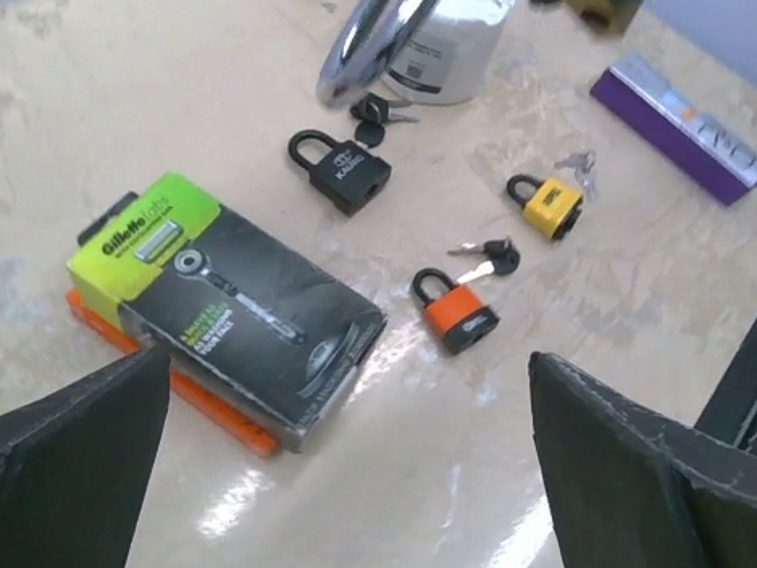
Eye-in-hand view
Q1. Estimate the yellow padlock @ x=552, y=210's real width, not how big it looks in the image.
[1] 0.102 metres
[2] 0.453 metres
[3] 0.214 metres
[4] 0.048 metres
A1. 4

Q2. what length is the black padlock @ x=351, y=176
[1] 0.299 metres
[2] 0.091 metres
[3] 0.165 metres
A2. 2

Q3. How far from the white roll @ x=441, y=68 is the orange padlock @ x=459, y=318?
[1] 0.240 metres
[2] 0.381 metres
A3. 1

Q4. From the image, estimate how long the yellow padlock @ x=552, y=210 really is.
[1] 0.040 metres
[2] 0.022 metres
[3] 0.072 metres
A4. 3

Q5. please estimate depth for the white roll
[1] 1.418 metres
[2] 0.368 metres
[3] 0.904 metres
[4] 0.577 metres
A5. 4

